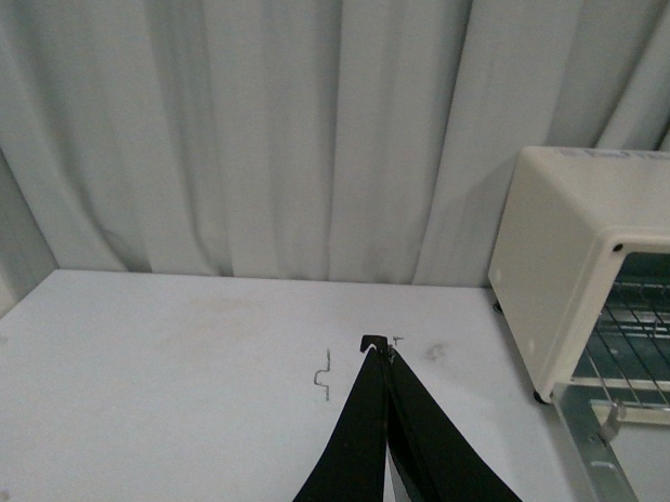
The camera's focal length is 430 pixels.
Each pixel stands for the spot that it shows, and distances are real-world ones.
**Question:** Now find how far the point at x=260, y=75 is from the point at x=436, y=107.
**Answer:** Approximately 18.4 centimetres.

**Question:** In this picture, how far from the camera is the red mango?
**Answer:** Not in frame.

